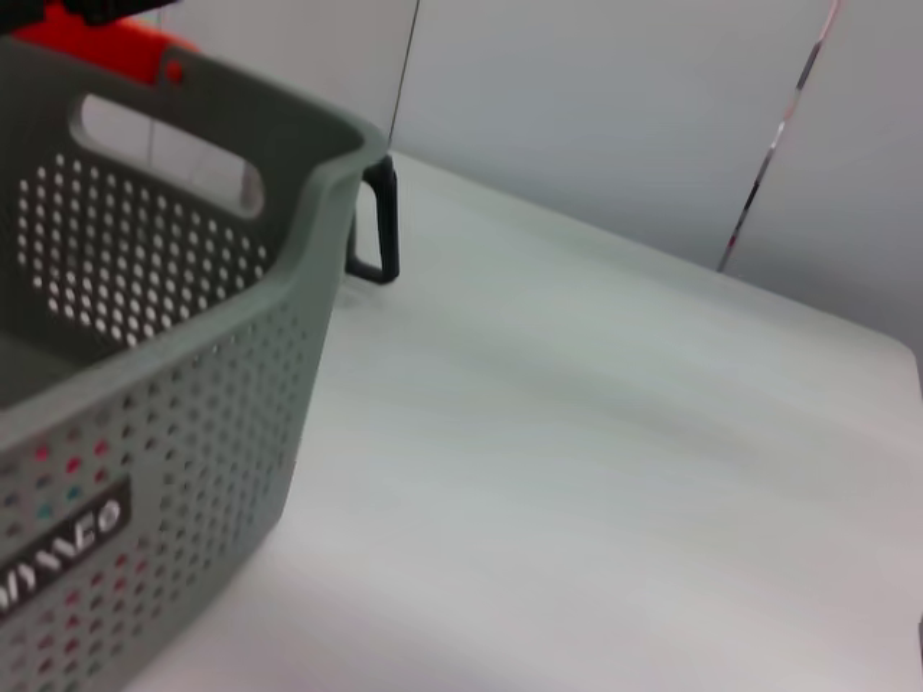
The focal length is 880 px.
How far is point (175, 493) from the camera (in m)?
0.30
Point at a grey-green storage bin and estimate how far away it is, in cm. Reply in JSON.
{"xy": [165, 310], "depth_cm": 44.6}
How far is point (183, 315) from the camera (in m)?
0.44
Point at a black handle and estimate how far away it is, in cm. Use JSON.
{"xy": [385, 180], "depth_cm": 59.4}
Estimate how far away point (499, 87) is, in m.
0.93
